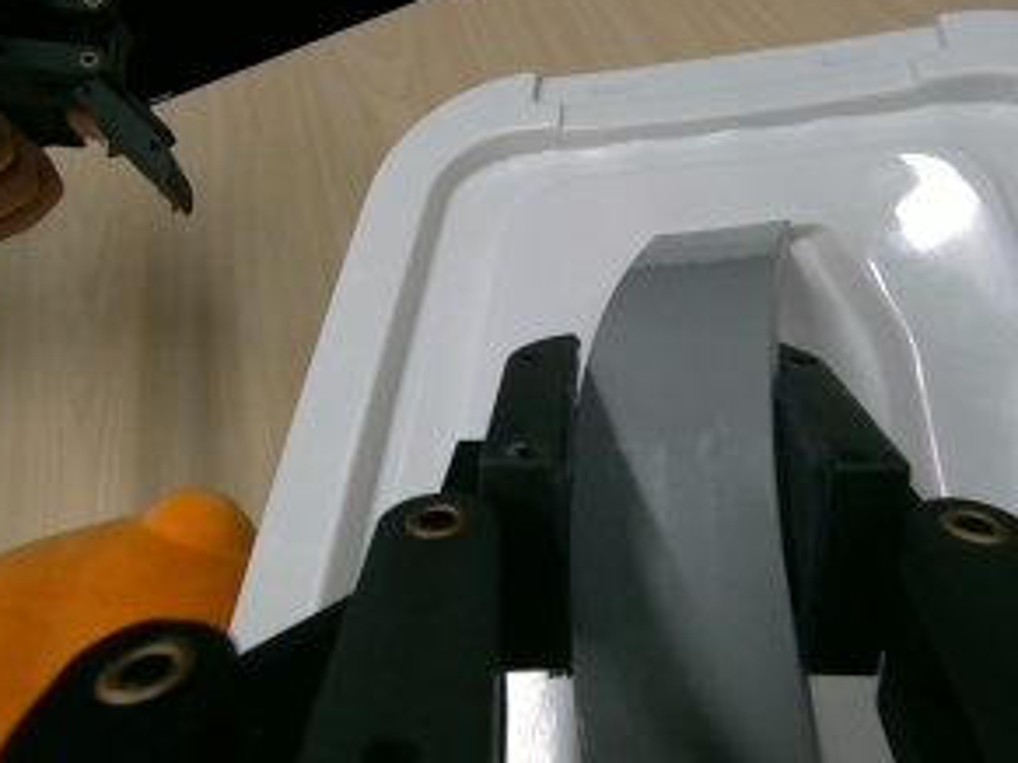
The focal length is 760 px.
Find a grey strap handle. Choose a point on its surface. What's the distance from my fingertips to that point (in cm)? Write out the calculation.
Where the fingertips would meet: at (644, 400), depth ≈ 11.2 cm
Grey strap handle: at (701, 306), depth ≈ 9.1 cm
Ahead = object depth − fingertip depth = 9.1 − 11.2 = -2.1 cm
Right of the fingertips ≈ 0.5 cm
Down from the fingertips ≈ -1.3 cm
Total distance = √(ahead² + right² + down²) = √((-2.1)² + 0.5² + (-1.3)²) = 2.5 cm
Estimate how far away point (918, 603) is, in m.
0.06
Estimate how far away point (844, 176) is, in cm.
17.3
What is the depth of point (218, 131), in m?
0.43
